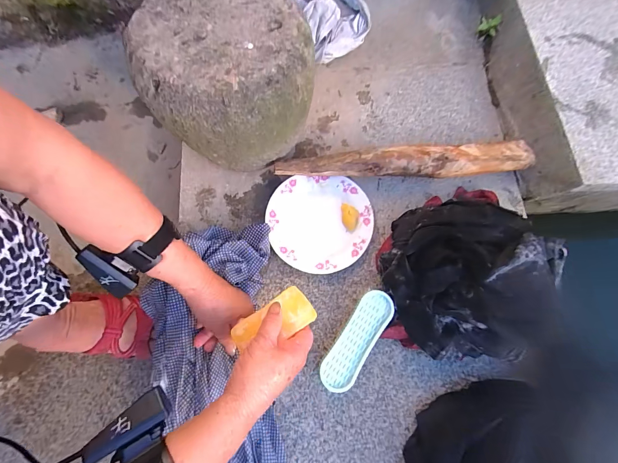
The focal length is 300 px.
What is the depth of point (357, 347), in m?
0.420
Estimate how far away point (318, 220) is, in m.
0.485
